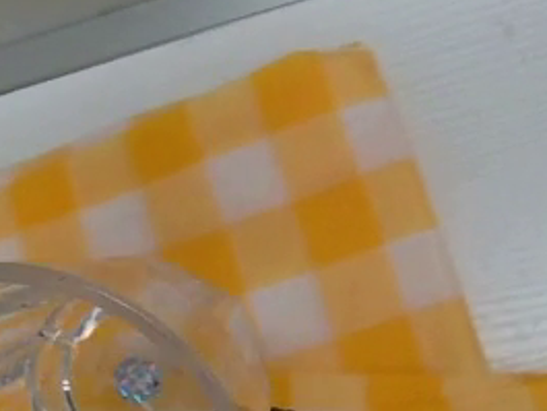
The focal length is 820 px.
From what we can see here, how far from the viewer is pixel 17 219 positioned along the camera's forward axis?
31.3cm

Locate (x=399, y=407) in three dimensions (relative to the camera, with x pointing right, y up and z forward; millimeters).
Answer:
(41, -67, 262)

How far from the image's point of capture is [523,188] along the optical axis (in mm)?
279

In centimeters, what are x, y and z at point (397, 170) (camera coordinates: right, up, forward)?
(4.2, 1.1, 28.3)

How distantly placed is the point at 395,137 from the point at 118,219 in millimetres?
104

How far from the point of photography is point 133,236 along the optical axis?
0.986 ft

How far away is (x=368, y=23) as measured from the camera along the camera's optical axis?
12.02 inches

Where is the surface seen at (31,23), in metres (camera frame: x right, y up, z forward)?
(-0.096, 0.071, 0.338)

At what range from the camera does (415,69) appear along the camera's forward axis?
29.7 cm

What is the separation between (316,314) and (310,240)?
26mm

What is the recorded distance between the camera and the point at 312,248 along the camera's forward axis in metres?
0.283

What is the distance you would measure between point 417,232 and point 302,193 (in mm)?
42

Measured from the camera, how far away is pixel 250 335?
0.280 m

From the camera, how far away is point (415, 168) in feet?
0.930

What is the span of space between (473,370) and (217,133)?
0.400 ft

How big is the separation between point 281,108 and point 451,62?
62mm

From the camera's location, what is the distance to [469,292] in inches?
10.70

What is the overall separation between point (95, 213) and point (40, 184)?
0.027 m

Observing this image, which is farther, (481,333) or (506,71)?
(506,71)
